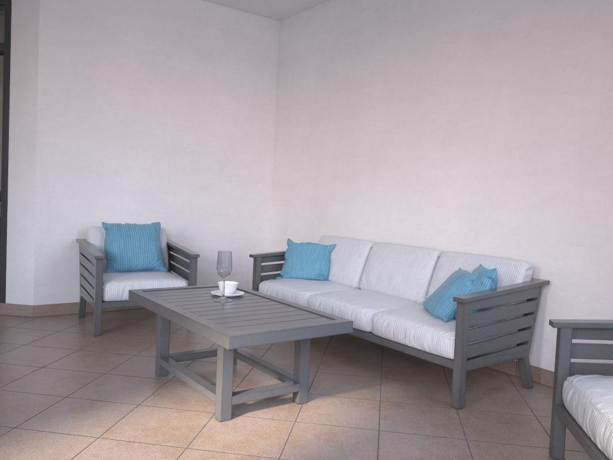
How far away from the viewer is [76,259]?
4.77 m

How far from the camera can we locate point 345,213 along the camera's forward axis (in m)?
4.96

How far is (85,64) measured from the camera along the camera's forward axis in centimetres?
470

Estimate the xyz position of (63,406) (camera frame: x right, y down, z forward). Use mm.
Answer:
(-1198, 870, 2766)

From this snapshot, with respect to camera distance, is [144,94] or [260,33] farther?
[260,33]

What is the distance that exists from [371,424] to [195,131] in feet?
11.5

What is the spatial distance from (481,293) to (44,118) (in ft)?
12.0

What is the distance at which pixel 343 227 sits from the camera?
4973 millimetres

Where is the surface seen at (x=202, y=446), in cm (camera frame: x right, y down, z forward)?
(-45, 92, 240)

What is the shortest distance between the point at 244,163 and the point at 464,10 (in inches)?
103

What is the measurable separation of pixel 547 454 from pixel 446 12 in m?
3.01

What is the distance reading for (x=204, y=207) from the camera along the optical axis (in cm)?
545

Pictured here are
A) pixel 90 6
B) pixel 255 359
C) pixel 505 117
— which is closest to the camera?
pixel 255 359

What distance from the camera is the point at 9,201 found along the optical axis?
458 centimetres

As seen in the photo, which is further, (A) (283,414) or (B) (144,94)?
(B) (144,94)

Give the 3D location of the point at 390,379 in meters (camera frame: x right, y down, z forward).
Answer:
(0.51, 0.91, 3.43)

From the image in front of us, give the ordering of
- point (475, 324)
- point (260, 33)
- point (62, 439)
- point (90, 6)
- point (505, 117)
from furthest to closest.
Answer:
point (260, 33), point (90, 6), point (505, 117), point (475, 324), point (62, 439)

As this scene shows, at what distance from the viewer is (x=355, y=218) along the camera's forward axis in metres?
4.85

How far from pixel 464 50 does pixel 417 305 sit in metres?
1.81

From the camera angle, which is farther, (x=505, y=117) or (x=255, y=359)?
(x=505, y=117)

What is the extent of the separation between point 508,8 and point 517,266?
1.68m

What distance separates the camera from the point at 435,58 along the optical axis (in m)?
4.14

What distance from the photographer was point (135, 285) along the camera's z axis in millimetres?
4239
